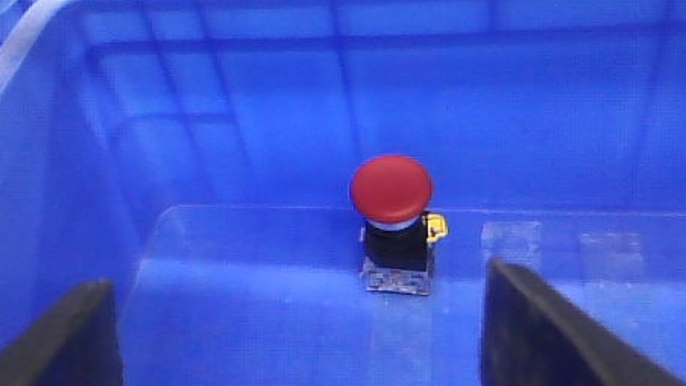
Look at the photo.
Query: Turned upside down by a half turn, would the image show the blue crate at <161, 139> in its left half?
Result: no
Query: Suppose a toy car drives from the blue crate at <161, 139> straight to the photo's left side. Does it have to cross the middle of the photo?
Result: no
